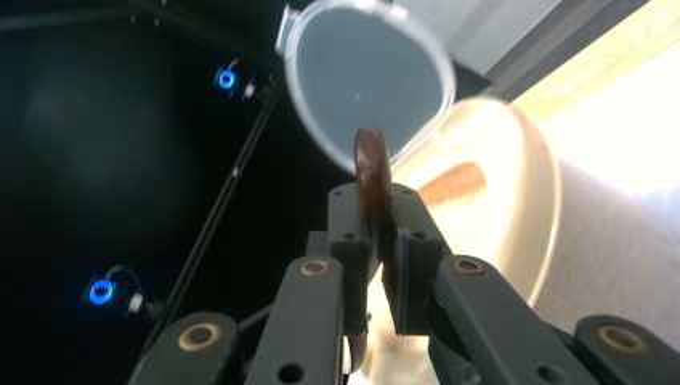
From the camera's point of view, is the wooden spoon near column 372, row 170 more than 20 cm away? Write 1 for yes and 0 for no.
0
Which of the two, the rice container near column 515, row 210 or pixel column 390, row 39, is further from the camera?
Pixel column 390, row 39.
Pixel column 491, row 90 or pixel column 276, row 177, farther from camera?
Pixel column 491, row 90.
